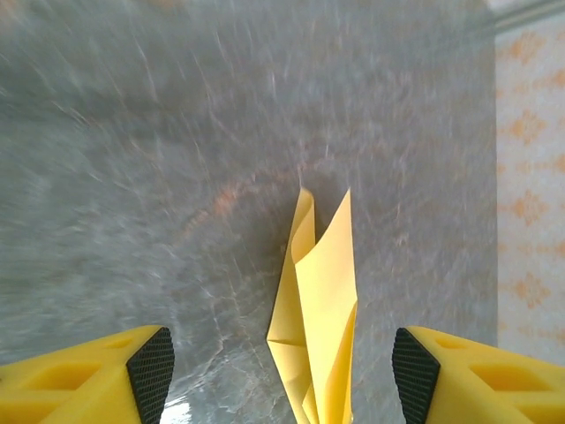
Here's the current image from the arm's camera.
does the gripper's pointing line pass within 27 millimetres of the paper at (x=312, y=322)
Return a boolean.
False

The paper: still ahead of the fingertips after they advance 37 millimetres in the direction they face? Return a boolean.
True

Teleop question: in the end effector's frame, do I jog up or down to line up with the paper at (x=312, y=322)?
Down

